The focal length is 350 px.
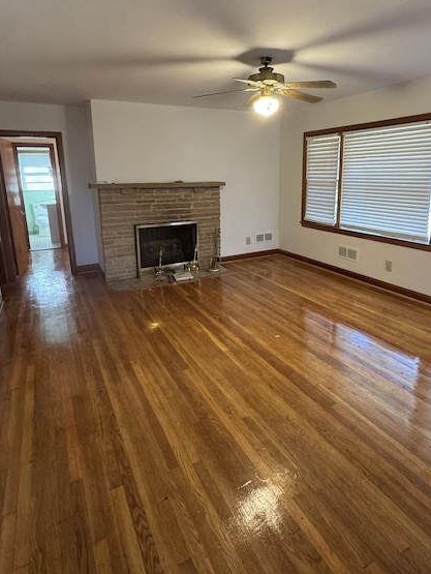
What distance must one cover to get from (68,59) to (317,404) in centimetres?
327

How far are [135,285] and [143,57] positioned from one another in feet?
9.10

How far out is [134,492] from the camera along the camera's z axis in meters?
1.81

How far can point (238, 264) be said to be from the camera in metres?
5.71

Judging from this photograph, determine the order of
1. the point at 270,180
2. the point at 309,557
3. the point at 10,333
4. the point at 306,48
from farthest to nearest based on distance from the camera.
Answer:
the point at 270,180 > the point at 10,333 > the point at 306,48 > the point at 309,557

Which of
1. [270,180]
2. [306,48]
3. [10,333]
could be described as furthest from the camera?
[270,180]

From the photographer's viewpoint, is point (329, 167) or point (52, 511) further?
point (329, 167)

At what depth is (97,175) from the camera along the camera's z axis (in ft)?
14.7

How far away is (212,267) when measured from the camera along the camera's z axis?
5388mm

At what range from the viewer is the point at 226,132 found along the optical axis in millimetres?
5174

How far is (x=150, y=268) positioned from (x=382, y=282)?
3167mm

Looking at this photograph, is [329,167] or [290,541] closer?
[290,541]

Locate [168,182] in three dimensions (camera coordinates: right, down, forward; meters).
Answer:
(-0.65, -1.53, 4.88)

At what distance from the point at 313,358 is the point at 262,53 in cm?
249

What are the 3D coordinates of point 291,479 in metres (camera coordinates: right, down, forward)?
(0.39, 0.93, 1.84)

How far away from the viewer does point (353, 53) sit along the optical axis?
2.56 meters

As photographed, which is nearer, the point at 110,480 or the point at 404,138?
the point at 110,480

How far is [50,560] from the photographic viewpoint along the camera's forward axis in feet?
5.05

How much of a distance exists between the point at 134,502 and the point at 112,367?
1238 millimetres

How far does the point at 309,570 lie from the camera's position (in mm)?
1452

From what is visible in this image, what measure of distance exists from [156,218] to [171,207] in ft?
0.88

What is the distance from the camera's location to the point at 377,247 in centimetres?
430

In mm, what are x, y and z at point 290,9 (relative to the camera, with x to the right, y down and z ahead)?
(444, -1634, 1837)
